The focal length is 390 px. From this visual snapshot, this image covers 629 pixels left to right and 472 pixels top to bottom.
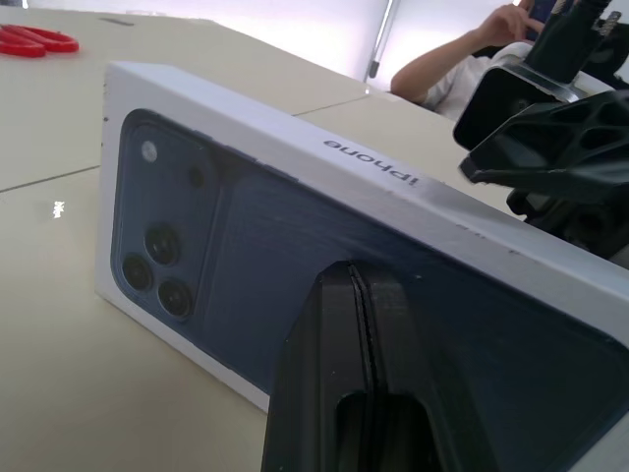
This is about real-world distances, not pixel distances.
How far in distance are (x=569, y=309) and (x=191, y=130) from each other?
0.107 meters

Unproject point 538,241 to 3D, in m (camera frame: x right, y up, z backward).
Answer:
(0.055, -0.001, -0.094)

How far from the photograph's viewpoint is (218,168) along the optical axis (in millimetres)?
111

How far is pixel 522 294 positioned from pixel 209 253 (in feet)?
0.287

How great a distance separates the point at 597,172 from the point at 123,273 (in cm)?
15.6

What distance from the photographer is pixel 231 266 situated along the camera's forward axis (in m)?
0.119

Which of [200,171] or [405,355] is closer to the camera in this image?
[405,355]

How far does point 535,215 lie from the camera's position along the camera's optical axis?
0.488 feet

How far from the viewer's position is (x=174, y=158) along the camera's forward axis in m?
0.116

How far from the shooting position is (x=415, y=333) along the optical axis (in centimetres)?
6.8

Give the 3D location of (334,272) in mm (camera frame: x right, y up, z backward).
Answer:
(5, -8, -91)

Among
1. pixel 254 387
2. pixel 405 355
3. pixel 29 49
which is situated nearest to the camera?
pixel 405 355

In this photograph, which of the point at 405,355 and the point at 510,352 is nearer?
the point at 405,355

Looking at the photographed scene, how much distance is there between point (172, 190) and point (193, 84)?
0.034 meters

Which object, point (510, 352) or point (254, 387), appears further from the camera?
point (254, 387)

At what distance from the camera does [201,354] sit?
0.144 meters

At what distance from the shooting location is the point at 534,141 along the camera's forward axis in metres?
0.100

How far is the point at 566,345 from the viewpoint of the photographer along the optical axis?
0.291ft

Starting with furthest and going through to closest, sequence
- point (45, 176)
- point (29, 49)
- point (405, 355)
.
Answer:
point (29, 49) > point (45, 176) > point (405, 355)

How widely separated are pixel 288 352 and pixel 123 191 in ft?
0.304

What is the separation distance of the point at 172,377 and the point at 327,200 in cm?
9.3

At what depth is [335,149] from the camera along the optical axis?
4.18 inches

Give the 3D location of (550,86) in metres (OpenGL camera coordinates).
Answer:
(0.090, 0.058, -0.145)
